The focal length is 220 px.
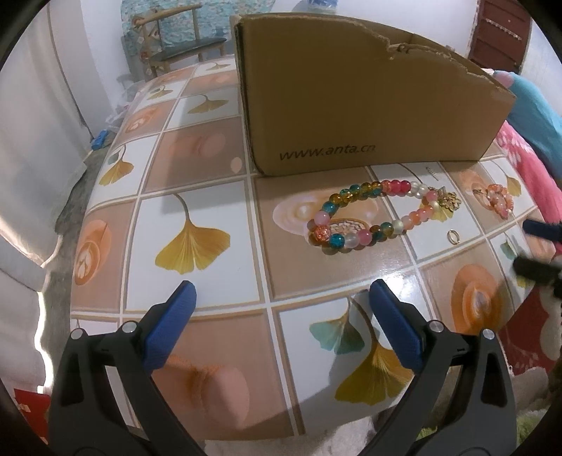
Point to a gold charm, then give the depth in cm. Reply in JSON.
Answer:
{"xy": [448, 202], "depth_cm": 15.0}

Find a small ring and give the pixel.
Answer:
(454, 237)

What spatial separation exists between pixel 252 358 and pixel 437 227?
0.516 feet

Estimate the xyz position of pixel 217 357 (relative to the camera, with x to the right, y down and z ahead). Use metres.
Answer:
(-0.034, 0.070, 0.094)

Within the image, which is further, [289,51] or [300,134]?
[300,134]

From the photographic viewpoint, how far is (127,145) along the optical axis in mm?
194

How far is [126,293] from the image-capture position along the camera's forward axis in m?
0.108

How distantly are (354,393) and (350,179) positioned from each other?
0.146 metres

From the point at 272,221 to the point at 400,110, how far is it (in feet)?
0.391

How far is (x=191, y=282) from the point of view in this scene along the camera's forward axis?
116mm

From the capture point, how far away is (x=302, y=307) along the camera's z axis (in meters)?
0.110

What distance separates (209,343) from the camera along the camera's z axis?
97 mm

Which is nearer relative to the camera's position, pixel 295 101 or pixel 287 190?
pixel 295 101

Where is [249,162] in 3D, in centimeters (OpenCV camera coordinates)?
(-2.7, -5.0, 17.1)

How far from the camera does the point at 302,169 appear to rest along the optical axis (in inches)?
6.21

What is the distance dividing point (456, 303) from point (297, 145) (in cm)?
15.6

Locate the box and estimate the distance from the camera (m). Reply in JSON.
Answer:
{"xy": [351, 102], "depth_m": 0.111}

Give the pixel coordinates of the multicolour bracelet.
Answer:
[369,218]

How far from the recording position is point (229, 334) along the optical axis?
0.101 metres

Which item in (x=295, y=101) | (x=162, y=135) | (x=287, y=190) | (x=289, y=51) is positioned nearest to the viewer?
(x=289, y=51)

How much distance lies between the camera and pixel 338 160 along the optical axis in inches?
6.14

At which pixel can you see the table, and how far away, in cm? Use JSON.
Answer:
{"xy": [211, 168], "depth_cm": 16.7}
